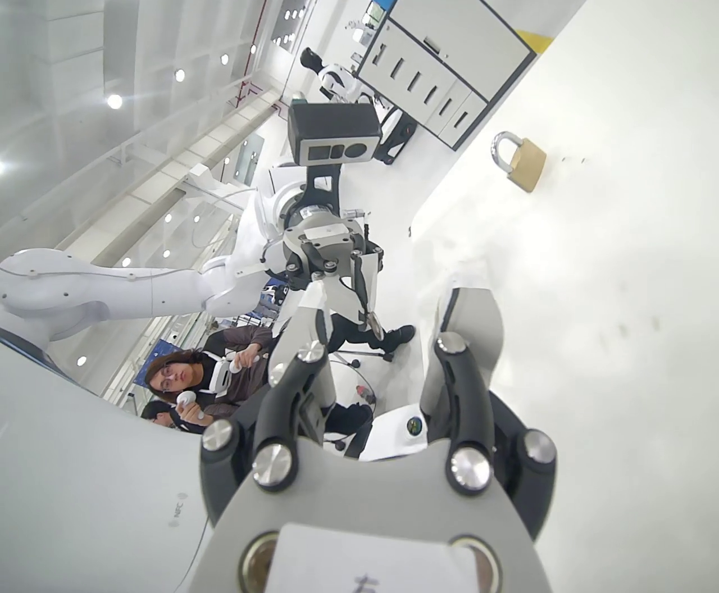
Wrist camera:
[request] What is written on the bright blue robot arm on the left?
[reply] The robot arm on the left is white, not bright blue.
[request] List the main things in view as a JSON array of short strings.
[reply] ["padlock", "white table", "robot arm", "gripper", "camera", "drawer cabinet", "person with glasses", "handheld controllers", "ceiling lights"]
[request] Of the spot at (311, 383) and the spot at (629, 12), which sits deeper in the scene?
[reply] The spot at (629, 12).
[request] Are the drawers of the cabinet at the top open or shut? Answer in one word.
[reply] Shut
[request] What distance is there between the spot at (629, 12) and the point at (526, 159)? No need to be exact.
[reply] 182 mm.
